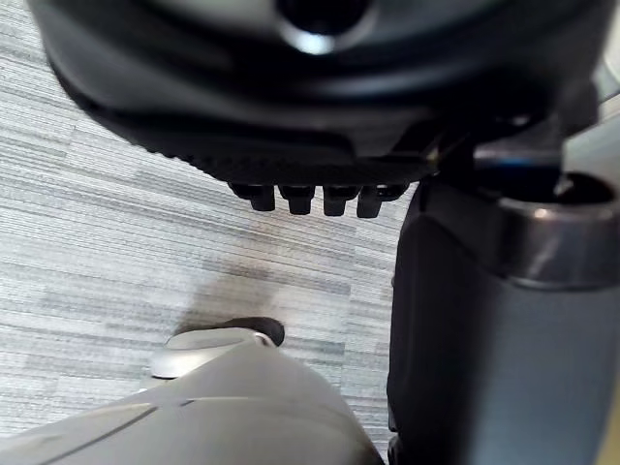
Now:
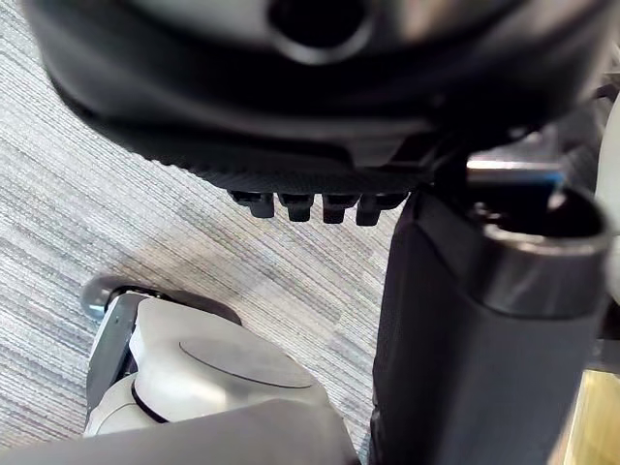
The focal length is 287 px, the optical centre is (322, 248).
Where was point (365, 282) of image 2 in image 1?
[359, 255]
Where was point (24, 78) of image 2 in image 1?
[56, 226]
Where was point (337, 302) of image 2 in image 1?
[344, 279]
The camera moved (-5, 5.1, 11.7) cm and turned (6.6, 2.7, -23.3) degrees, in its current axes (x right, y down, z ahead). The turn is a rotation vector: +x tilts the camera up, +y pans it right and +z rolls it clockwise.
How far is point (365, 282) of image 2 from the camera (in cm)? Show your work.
Same point in image 1: (359, 255)
Lens distortion: small
With the camera's turn undone = (359, 255) rotated by (-6.6, -2.7, 23.3) degrees = (334, 299)
Disparity in x = 334 - 365 = -31 px
Pixels from centre = 334 - 322 = 12 px
Depth = (focal length * move right - pixels from centre * move ahead) / disparity = (287 * (-5) - 12 * 11.7) / (-31) = (-1435 - 140.4) / (-31) = -1575.4 / (-31) = 50.8 cm
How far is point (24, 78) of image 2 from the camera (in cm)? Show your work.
Same point in image 1: (56, 226)
Lens distortion: too large to triangulate
Depth by eye ≈ 33.9 cm
